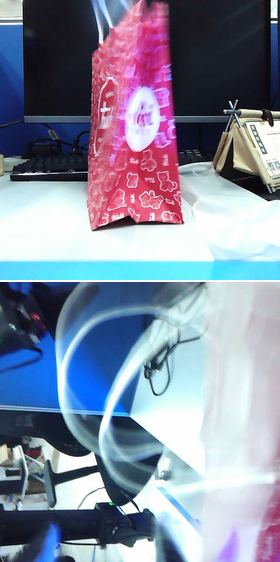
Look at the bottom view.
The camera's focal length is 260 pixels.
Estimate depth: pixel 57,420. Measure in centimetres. 135.1 cm.
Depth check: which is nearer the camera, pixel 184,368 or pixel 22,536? Pixel 22,536.
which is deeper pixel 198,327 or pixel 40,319 Pixel 198,327.
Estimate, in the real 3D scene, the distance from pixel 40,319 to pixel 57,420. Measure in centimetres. 109.5 cm.
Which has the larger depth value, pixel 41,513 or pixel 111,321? Pixel 111,321.
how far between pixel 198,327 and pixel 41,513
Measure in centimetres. 46.6 cm.
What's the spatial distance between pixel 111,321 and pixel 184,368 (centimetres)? 19.8 cm.
